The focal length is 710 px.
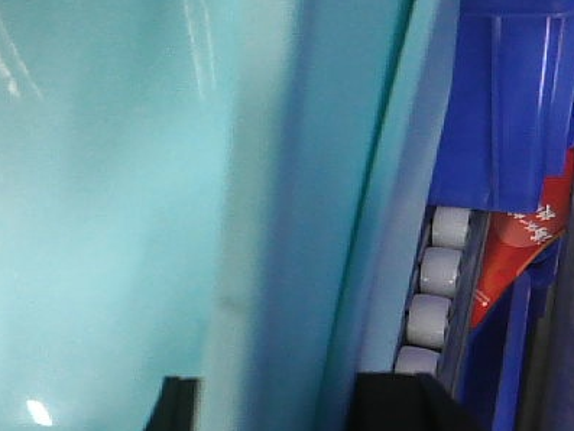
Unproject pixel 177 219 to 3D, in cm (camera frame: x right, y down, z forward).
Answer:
(-3.3, 0.1, 21.3)

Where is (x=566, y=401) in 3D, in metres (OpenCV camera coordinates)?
(0.126, 0.084, 0.321)

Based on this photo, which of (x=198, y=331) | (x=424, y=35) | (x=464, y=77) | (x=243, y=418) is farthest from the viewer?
(x=464, y=77)

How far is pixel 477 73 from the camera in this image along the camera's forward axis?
319 millimetres

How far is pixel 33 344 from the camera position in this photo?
0.216m

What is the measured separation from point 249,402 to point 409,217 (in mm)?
92

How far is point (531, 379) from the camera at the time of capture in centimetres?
34.0

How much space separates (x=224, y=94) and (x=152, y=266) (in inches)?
2.22

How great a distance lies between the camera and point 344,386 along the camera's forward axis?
0.101 m

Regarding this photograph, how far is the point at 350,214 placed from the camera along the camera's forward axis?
10.1cm

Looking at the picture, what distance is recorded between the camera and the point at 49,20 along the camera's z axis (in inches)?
8.68

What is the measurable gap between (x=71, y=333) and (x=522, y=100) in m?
0.228

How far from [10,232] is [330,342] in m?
0.153

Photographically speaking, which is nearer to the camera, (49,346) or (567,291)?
(49,346)

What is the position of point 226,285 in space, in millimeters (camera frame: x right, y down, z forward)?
(-6, 7, 72)

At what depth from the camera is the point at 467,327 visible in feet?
1.438

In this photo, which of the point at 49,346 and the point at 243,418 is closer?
the point at 243,418

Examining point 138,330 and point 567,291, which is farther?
point 567,291

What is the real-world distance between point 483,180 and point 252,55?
14.34 inches

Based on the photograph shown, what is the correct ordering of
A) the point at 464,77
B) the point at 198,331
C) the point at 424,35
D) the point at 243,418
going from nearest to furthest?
1. the point at 243,418
2. the point at 424,35
3. the point at 198,331
4. the point at 464,77

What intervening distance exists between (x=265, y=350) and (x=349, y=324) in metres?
0.029

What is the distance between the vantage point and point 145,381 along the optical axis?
21.1 centimetres

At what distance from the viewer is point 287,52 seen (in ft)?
0.234
